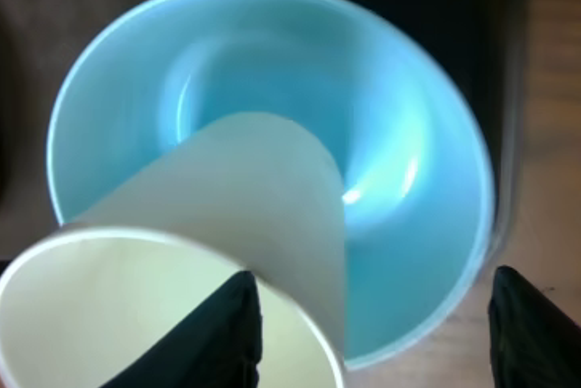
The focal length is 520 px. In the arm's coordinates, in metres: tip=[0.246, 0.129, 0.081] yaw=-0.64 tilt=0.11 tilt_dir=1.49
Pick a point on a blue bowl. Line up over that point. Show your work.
Blue bowl: pixel (236, 45)
Where the gripper would land: (381, 146)
Error right in the picture ≈ -0.046 m
Error up in the picture ≈ 0.033 m
Picture right, in the arm's axes = (cos(yaw), sin(yaw)) = (cos(-0.64), sin(-0.64)) = (0.802, -0.597)
Picture up, in the arm's axes = (-sin(yaw), cos(yaw)) = (0.597, 0.802)
Move = error right × picture right + error up × picture up = -0.046 × (0.802, -0.597) + 0.033 × (0.597, 0.802) = (-0.017, 0.054) m
Goal = tip + move = (0.246, 0.129) + (-0.017, 0.054) = (0.229, 0.183) m
Distance to move = √((-0.017)² + 0.054²) = 0.057 m
Already lined up (within 0.02 m)? 0.057 ≥ 0.02, so no
